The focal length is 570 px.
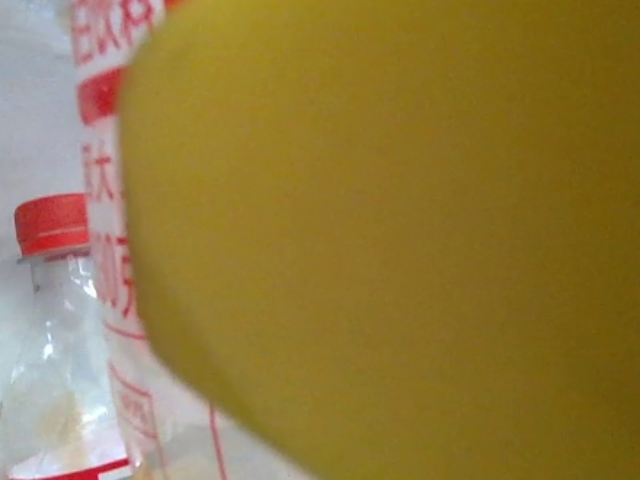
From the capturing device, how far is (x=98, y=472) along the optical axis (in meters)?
0.161

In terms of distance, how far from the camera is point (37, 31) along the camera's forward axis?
239 mm

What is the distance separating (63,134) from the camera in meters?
0.238

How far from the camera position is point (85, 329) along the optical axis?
0.222m

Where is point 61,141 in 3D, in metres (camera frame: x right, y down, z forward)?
(-0.102, -0.038, 0.236)

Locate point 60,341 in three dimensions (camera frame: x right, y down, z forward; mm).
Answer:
(-96, 38, 216)

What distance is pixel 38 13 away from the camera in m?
0.242

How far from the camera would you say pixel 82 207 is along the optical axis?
0.189 metres

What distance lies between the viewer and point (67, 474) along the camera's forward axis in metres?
0.162

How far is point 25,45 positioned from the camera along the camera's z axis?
0.234 meters

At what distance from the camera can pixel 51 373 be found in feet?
0.694

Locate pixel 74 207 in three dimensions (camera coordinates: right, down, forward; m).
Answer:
(-0.077, -0.010, 0.188)
